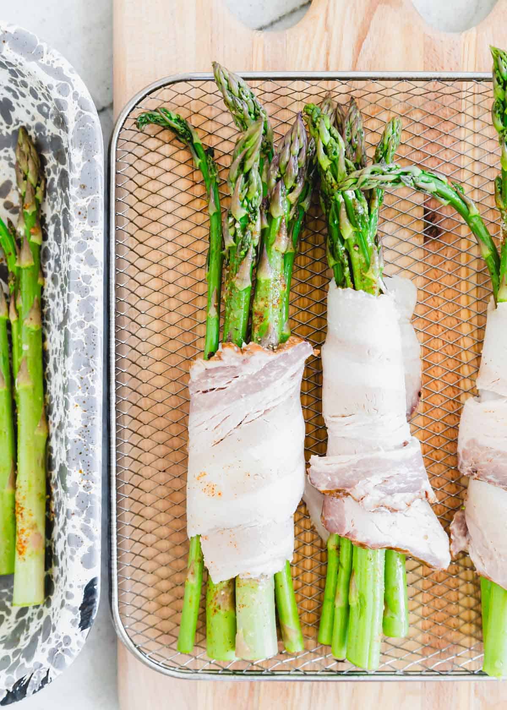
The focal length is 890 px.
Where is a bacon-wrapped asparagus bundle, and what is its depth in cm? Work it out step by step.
Location: (245, 397)
Edge pixels: (241, 656), (249, 90)
Size in pixels = √((249 − 241)² + (656 − 90)²) = 566 px
Actual size ≈ 18.7 cm
Depth = focal length × actual size / size in pixels = 890 × 18.7 / 566 = 29.4 cm
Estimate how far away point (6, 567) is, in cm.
30.5
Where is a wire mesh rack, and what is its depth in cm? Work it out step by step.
Location: (178, 337)
Edge pixels: (250, 678), (322, 73)
Size in pixels = √((322 − 250)² + (678 − 73)²) = 609 px
Actual size ≈ 21.5 cm
Depth = focal length × actual size / size in pixels = 890 × 21.5 / 609 = 31.4 cm
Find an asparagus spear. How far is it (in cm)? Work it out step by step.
Location: (356, 275)
Edge pixels: (352, 101), (369, 667)
Size in pixels = √((369 − 352)² + (667 − 101)²) = 566 px
Actual size ≈ 18.8 cm
Depth = focal length × actual size / size in pixels = 890 × 18.8 / 566 = 29.6 cm
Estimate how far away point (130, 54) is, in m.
0.314
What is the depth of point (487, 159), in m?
0.317
